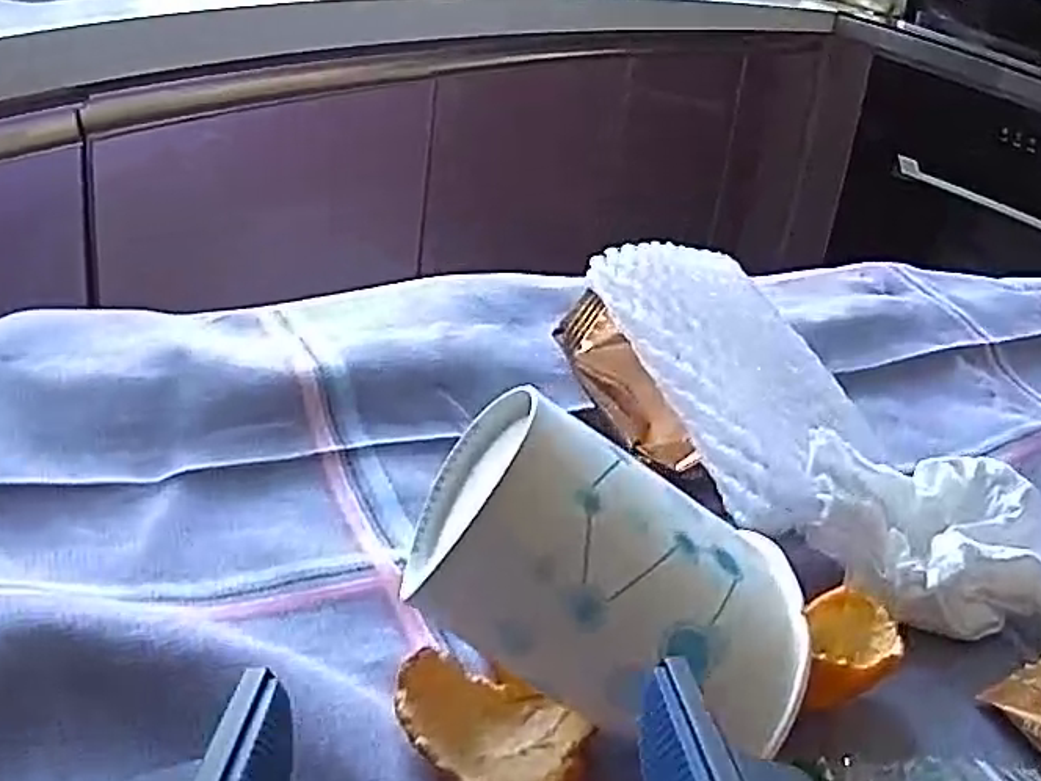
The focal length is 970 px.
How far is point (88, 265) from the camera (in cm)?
59.5
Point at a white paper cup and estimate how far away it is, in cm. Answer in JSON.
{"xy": [552, 551], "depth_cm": 18.0}
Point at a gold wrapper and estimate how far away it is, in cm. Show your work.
Pixel: (596, 345)
Edge pixels: (571, 308), (677, 475)
Apparent size = √((677 - 571)² + (475 - 308)²) = 198 px
Real size ≈ 6.8 cm
Depth = focal length × real size / apparent size = 970 × 6.8 / 198 = 33.3 cm
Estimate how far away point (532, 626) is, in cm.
18.2
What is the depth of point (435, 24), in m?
0.752
